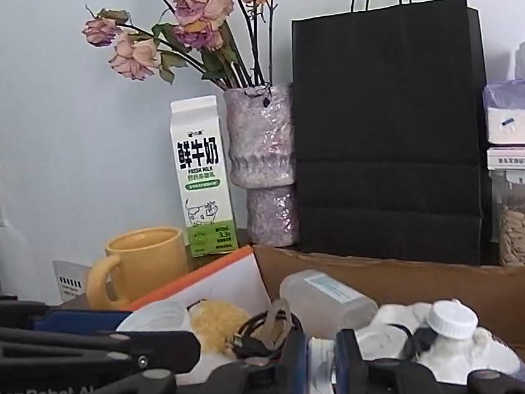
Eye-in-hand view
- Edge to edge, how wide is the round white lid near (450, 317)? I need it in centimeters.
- 2.9 centimeters, roughly.
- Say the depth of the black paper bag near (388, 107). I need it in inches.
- It's 21.7 inches away.
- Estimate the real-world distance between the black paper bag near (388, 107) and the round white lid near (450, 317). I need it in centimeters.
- Close to 36.1 centimeters.
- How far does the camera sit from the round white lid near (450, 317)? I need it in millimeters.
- I'd say 253 millimeters.
